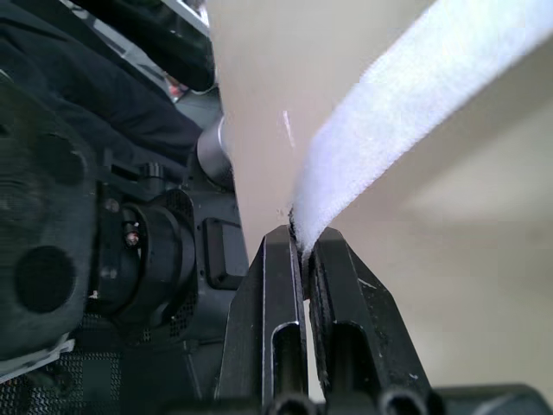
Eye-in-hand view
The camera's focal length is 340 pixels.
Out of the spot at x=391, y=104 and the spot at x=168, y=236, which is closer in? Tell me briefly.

That would be the spot at x=391, y=104.

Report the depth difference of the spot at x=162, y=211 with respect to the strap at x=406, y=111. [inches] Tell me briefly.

5.1 inches more distance.

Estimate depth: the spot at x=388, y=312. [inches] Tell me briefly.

Looks like 2.6 inches.

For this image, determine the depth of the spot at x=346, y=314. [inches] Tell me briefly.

Roughly 2.5 inches.

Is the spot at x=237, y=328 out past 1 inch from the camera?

Yes.

